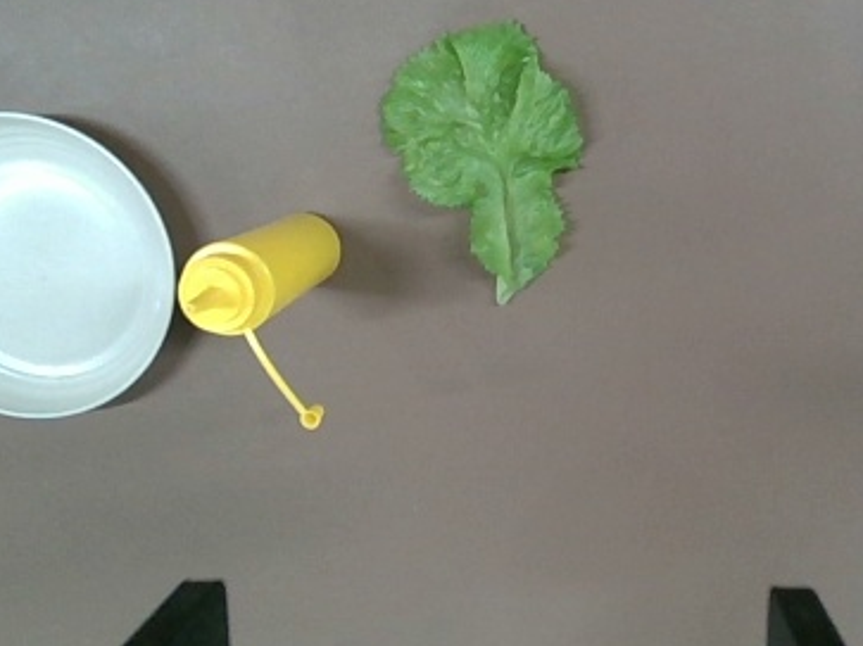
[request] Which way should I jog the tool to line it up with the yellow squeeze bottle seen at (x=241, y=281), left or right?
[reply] Left.
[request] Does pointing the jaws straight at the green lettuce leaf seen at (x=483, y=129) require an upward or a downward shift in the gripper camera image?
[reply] Looks like up.
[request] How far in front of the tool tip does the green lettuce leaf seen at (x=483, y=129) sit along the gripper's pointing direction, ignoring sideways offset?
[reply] Roughly 42.2 centimetres.
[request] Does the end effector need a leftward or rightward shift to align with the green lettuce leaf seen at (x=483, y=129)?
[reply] Left, judging by the image.
